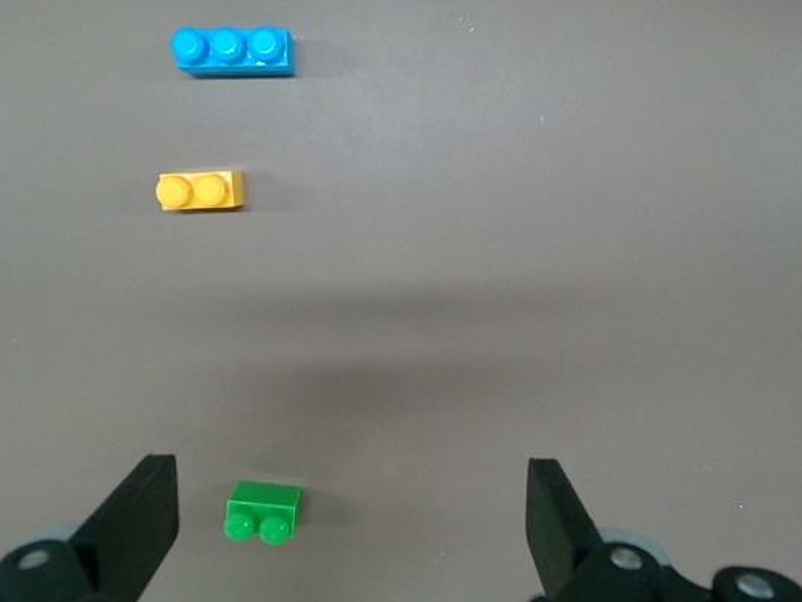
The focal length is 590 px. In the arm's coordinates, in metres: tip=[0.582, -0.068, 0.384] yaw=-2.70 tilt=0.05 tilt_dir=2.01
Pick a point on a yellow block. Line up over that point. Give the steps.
Yellow block: pixel (202, 190)
Going straight down, the gripper lands at: (382, 256)
Offset right in the picture ≈ -0.150 m
Offset up in the picture ≈ 0.065 m
Picture right, in the arm's axes = (cos(yaw), sin(yaw)) = (cos(-2.70), sin(-2.70)) = (-0.904, -0.427)
Picture up, in the arm's axes = (-sin(yaw), cos(yaw)) = (0.427, -0.904)
Move = offset right × picture right + offset up × picture up = -0.150 × (-0.904, -0.427) + 0.065 × (0.427, -0.904) = (0.163, 0.005) m
New position = tip + move = (0.582, -0.068) + (0.163, 0.005) = (0.745, -0.063) m
Distance to move = √(0.163² + 0.005²) = 0.163 m
Lined up before the move (within 0.02 m)? 0.163 ≥ 0.02, so no
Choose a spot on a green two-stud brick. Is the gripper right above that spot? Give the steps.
Green two-stud brick: pixel (263, 508)
Going straight down, the gripper lands at: (382, 256)
Offset right in the picture ≈ -0.112 m
Offset up in the picture ≈ -0.223 m
Picture right, in the arm's axes = (cos(yaw), sin(yaw)) = (cos(-2.70), sin(-2.70)) = (-0.904, -0.427)
Picture up, in the arm's axes = (-sin(yaw), cos(yaw)) = (0.427, -0.904)
Move = offset right × picture right + offset up × picture up = -0.112 × (-0.904, -0.427) + (-0.223) × (0.427, -0.904) = (0.006, 0.249) m
New position = tip + move = (0.582, -0.068) + (0.006, 0.249) = (0.588, 0.181) m
Distance to move = √(0.006² + 0.249²) = 0.249 m
Lined up (within 0.02 m)? 0.249 ≥ 0.02, so no
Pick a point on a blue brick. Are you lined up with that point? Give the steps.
Blue brick: pixel (206, 52)
Going straight down, the gripper lands at: (382, 256)
Offset right in the picture ≈ -0.142 m
Offset up in the picture ≈ 0.179 m
Picture right, in the arm's axes = (cos(yaw), sin(yaw)) = (cos(-2.70), sin(-2.70)) = (-0.904, -0.427)
Picture up, in the arm's axes = (-sin(yaw), cos(yaw)) = (0.427, -0.904)
Move = offset right × picture right + offset up × picture up = -0.142 × (-0.904, -0.427) + 0.179 × (0.427, -0.904) = (0.205, -0.101) m
New position = tip + move = (0.582, -0.068) + (0.205, -0.101) = (0.787, -0.169) m
Distance to move = √(0.205² + (-0.101)²) = 0.229 m
Lined up (within 0.02 m)? 0.229 ≥ 0.02, so no
